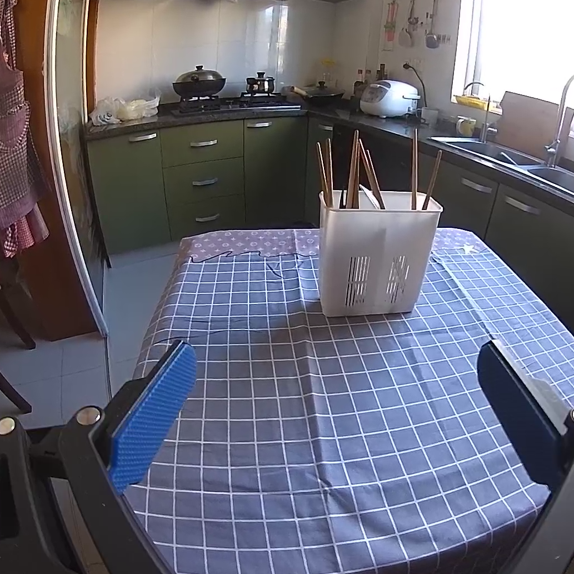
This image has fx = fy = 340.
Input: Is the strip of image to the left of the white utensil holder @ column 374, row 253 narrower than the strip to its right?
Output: no
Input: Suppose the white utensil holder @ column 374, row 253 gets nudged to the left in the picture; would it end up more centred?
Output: yes
